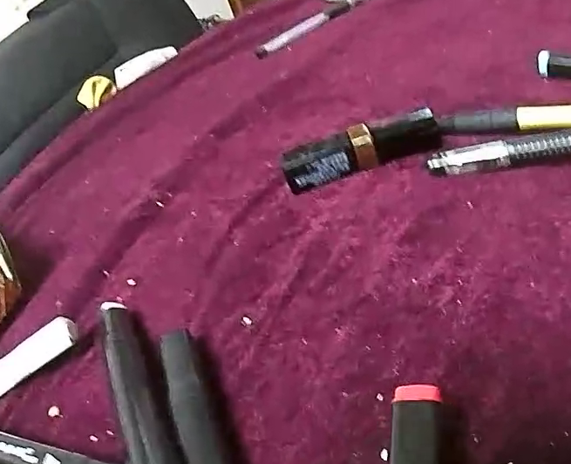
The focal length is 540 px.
Using depth, how far is the red cap at <418, 394> from the spot at <254, 448>? Answer in a sentence. I get 2.4 inches.
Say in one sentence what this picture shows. Several pens, markers and other slim items lie scattered on a dark red, velvety cloth dotted with small pale specks.
Does the spot at <75, 138> appear deeper in the image than the spot at <322, 370>? Yes or no? Yes
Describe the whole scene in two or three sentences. A deep maroon, plush-looking cloth fills most of the view, with small pale bits scattered over it. Dark marker-like items, one with a red end, stand out near the bottom, while a black tube with a gold band and some pens lie toward the upper right. At the upper left there is a dark seat-like surface, with a small yellow item and a white item by the edge of the cloth.
From this vantage point, how far off is the spot at <554, 331>? Tell me briefly. Somewhere near 5.8 inches.
quick q: the spot at <55, 413> farther from cam than the red cap at <418, 394>? Yes or no? Yes
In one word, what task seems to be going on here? Sorting
